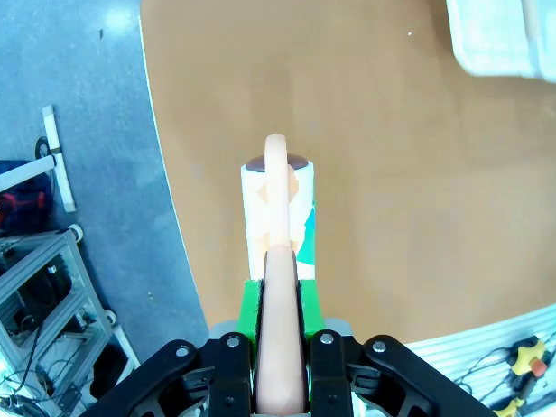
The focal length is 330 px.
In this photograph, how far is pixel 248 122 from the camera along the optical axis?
39.6cm

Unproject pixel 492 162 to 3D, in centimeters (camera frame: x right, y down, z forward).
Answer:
(30.5, -6.6, 39.4)

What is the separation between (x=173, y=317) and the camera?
5.065ft

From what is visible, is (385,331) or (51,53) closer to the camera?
(385,331)

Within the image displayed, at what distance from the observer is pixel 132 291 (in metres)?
1.51

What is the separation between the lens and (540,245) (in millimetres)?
430

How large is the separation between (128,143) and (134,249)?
494mm

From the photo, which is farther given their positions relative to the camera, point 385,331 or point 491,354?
point 491,354

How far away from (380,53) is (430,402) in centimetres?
38.9

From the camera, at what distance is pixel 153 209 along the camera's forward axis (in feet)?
4.45

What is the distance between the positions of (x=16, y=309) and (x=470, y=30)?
170.8 centimetres

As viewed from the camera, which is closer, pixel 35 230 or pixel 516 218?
pixel 516 218

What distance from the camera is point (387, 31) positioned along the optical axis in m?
0.35

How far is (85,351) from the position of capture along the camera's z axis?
1.34m

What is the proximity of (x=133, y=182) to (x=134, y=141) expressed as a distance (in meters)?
0.18

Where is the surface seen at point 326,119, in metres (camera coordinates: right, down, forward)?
(0.060, -0.110, 0.391)

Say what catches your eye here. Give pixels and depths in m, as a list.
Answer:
- roller (277,212): 0.156 m

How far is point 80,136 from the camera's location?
4.130 feet
